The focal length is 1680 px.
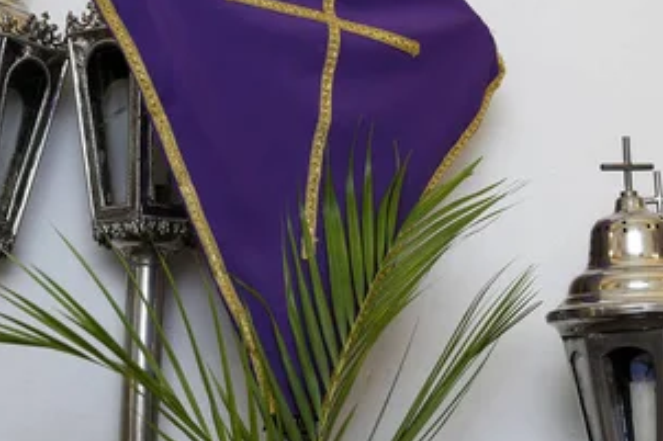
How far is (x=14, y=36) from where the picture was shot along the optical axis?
246 cm

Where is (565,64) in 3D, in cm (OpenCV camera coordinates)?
(37, -25, 266)

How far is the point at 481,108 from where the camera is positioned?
99.8 inches

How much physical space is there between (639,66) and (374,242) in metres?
0.67

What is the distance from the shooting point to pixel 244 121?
7.48 ft

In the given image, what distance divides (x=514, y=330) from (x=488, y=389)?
10 centimetres

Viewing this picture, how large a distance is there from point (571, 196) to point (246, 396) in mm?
628

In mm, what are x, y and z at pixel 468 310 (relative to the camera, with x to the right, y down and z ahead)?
(205, 134, 2510)

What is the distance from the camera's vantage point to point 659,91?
2.63 meters

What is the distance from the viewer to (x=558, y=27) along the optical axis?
2.67 metres

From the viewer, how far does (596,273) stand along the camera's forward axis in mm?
2298

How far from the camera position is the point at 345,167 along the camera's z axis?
235 cm

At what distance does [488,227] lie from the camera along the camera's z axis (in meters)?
2.59

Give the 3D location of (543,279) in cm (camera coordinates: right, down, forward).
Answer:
(33, 9, 257)

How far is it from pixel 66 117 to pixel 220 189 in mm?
471

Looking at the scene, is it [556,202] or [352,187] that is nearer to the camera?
[352,187]

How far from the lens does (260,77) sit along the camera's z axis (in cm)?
231

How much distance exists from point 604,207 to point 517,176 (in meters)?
0.14

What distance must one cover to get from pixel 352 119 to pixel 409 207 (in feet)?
0.51
